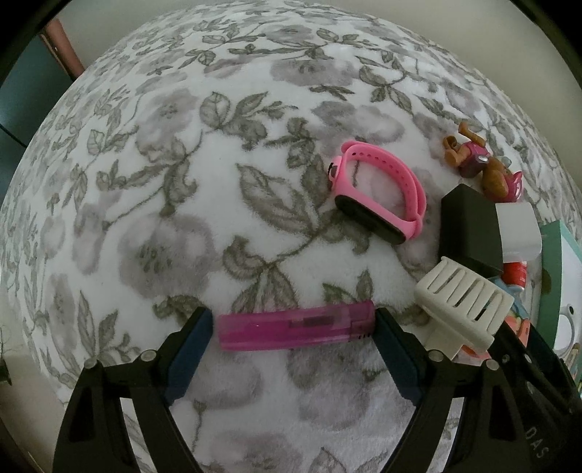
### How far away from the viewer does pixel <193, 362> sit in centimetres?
Depth: 8.3 cm.

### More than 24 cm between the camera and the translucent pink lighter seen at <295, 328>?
Nope

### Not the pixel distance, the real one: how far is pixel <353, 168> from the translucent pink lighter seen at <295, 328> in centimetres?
Close to 9.9 cm.

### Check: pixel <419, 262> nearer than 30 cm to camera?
Yep

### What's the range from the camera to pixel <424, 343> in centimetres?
About 10.8 cm from the camera.

